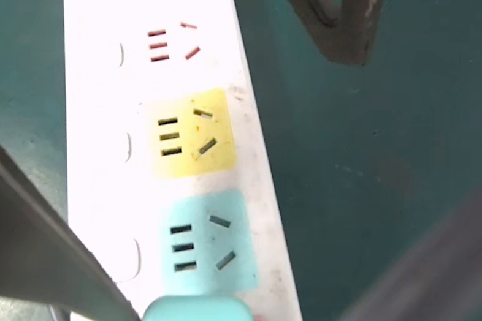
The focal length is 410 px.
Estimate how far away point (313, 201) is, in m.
0.18
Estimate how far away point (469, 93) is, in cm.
19.4
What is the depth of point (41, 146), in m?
0.20
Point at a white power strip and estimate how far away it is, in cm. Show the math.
Location: (173, 203)
Endpoints: (67, 162), (259, 121)
Size in pixels = √((259 − 67)² + (162 − 121)²) = 196 px
Real size ≈ 7.6 cm
Depth = focal length × real size ÷ size in pixels = 410 × 7.6 ÷ 196 = 15.9 cm
